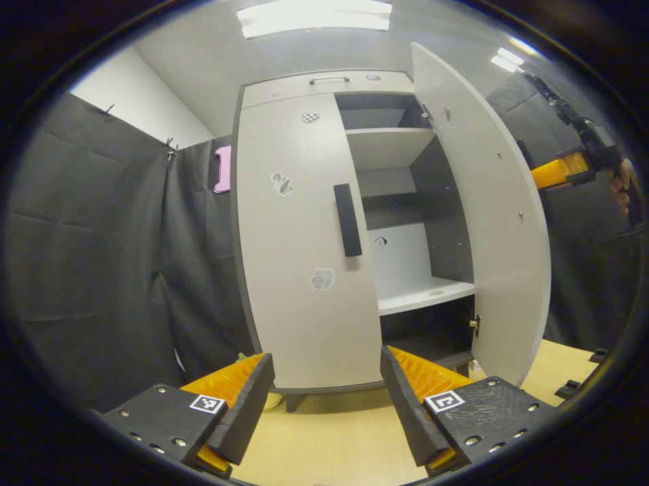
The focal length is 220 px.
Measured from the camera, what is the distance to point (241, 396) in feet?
0.256

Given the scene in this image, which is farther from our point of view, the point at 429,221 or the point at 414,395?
the point at 429,221

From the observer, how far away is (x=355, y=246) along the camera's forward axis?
41.1 centimetres

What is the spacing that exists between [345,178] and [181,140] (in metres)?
1.930

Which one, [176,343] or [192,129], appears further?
[192,129]

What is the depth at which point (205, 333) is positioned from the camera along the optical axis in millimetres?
992

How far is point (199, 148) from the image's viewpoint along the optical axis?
1.070m

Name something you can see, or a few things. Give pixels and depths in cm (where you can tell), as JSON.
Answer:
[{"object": "black vertical handle", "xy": [347, 219], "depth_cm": 41.6}, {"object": "shelves", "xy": [417, 297], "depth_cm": 48.5}, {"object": "wooden table", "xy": [326, 449]}]

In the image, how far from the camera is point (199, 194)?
41.06 inches

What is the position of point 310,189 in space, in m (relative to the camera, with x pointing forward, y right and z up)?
(0.461, -0.030, 0.134)

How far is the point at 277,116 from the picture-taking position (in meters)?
0.485

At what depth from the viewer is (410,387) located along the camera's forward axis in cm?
8.2

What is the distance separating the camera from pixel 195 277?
100.8 centimetres

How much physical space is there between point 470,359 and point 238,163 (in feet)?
2.883

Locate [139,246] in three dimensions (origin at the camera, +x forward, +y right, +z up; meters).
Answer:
(0.782, -0.916, -0.013)

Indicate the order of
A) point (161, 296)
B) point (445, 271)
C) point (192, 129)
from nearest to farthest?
1. point (445, 271)
2. point (161, 296)
3. point (192, 129)

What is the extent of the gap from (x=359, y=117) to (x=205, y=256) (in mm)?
1023

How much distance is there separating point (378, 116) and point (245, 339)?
1.332 m
